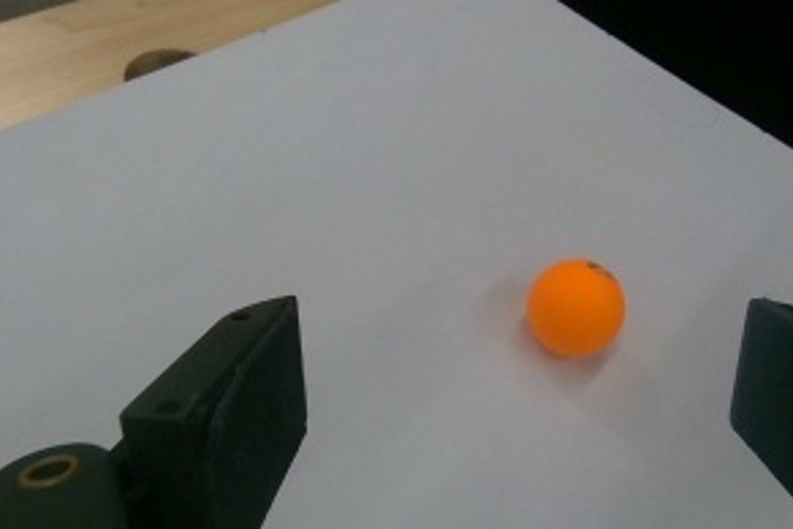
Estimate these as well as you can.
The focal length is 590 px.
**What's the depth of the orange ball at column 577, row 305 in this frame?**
about 23.2 centimeters

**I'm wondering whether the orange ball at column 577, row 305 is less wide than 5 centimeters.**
yes

